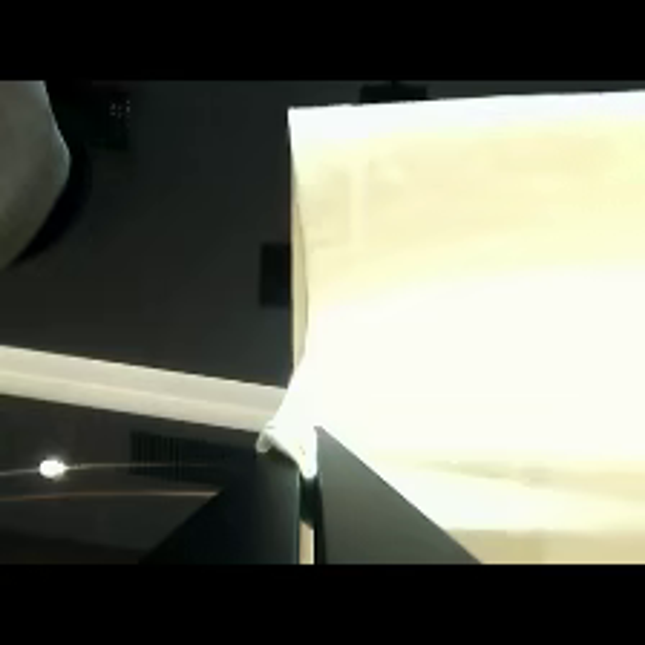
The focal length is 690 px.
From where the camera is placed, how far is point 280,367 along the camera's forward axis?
254 millimetres

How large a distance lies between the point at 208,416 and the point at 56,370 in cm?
6.3

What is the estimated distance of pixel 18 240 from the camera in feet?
0.831

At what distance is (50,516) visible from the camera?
285 mm

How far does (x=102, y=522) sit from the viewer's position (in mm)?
283

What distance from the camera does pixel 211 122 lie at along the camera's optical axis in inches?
9.44

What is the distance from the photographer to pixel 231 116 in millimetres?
238

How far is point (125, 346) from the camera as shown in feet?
0.863

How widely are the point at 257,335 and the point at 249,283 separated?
1.9 cm

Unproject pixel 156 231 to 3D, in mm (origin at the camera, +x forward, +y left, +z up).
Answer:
(252, 52, 37)

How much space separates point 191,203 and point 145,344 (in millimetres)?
56

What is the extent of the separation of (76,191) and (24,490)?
0.125 metres

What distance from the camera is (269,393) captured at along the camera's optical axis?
10.12 inches

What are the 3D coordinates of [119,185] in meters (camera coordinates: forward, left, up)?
(0.250, 0.065, 0.054)

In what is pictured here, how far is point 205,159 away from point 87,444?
122mm

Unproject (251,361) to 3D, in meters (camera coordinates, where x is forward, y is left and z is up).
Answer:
(0.255, 0.018, -0.010)

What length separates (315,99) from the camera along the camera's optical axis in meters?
0.231

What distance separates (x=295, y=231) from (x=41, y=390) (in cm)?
12.0
